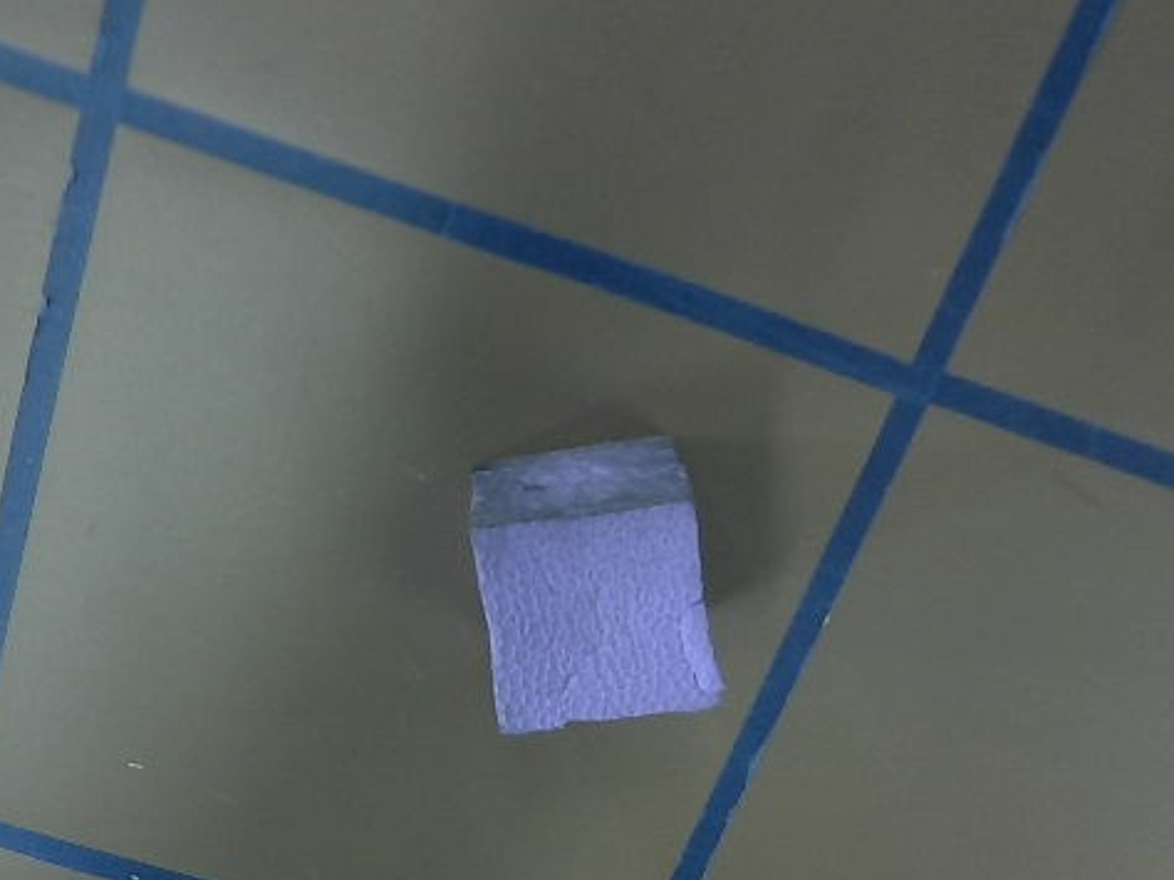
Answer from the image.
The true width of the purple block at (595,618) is 2.2in.
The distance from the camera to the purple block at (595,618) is 11.2in.
